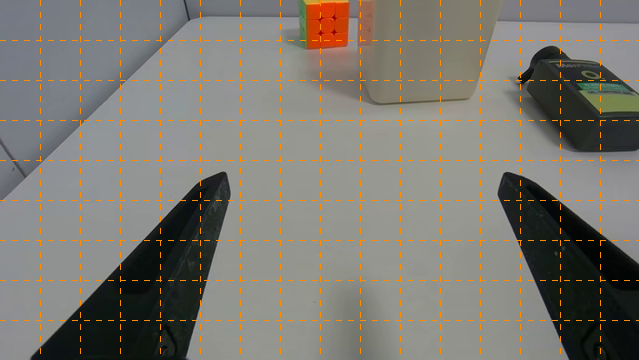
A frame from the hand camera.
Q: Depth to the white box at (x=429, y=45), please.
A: about 33.6cm
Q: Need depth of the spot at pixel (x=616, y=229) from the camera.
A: about 23.8cm
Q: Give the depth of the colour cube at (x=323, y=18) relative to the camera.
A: about 46.5cm
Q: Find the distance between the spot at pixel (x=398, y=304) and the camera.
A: about 20.2cm
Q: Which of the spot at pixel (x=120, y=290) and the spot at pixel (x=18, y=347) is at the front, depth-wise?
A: the spot at pixel (x=120, y=290)
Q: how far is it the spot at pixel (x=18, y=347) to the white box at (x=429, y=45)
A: about 36.0cm
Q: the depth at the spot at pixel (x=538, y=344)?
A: about 18.1cm
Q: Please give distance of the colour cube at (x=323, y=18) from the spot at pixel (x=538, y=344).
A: about 41.6cm
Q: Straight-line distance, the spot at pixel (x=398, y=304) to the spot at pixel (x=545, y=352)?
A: about 7.6cm
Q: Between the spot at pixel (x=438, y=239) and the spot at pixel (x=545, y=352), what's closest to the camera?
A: the spot at pixel (x=545, y=352)
